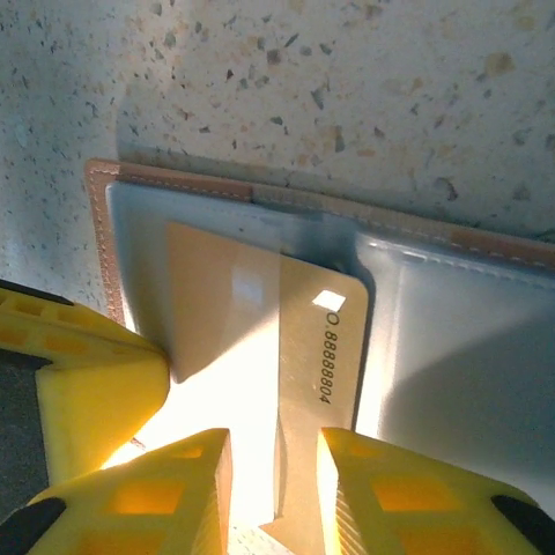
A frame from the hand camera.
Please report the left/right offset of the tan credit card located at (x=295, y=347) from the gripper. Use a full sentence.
The left/right displacement of the tan credit card relative to the tool tip is 0.2 inches right.

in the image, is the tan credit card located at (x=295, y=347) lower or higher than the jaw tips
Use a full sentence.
The tan credit card located at (x=295, y=347) is higher in the image.

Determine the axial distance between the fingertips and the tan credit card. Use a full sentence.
To be level with the tan credit card, the gripper must still advance 0.7 inches.

